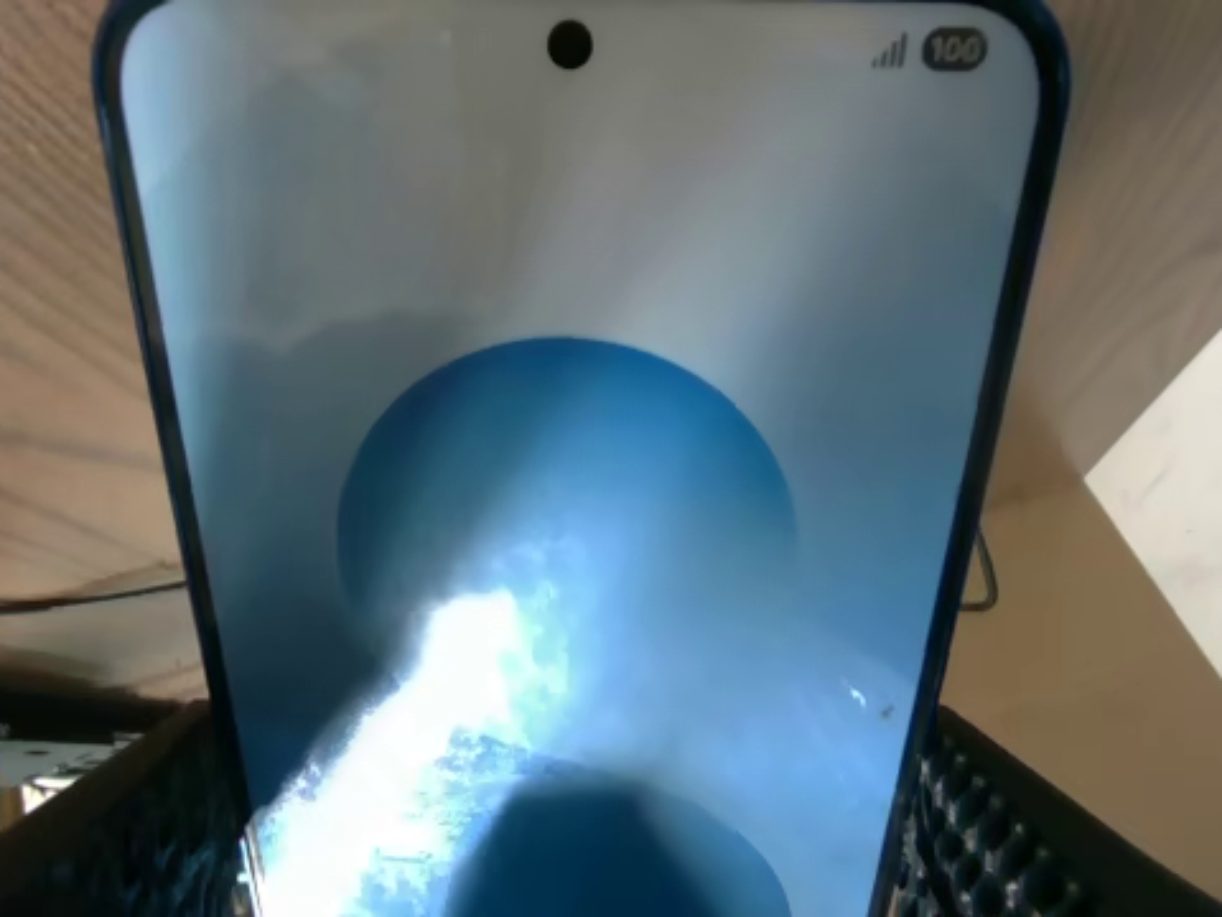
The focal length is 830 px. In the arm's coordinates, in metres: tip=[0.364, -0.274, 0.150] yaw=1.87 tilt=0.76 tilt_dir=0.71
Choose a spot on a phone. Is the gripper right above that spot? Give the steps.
Phone: pixel (581, 255)
Spot straight below the gripper: (570, 752)
Error right in the picture ≈ 0.013 m
Error up in the picture ≈ 0.046 m
Picture right, in the arm's axes = (cos(yaw), sin(yaw)) = (cos(1.87), sin(1.87)) = (-0.295, 0.956)
Picture up, in the arm's axes = (-sin(yaw), cos(yaw)) = (-0.956, -0.295)
Move = error right × picture right + error up × picture up = 0.013 × (-0.295, 0.956) + 0.046 × (-0.956, -0.295) = (-0.048, -0.001) m
New position = tip + move = (0.364, -0.274) + (-0.048, -0.001) = (0.316, -0.275) m
Length of the move = √((-0.048)² + (-0.001)²) = 0.048 m
Lined up (within 0.02 m)? 0.048 ≥ 0.02, so no
